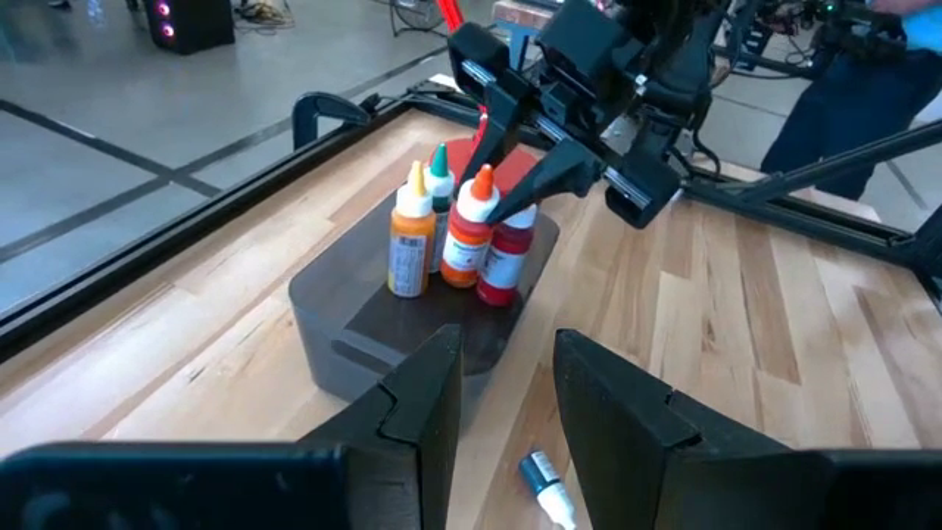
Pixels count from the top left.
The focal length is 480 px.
finger-to-red-capped bottle @ (511, 240) gap	24.7 centimetres
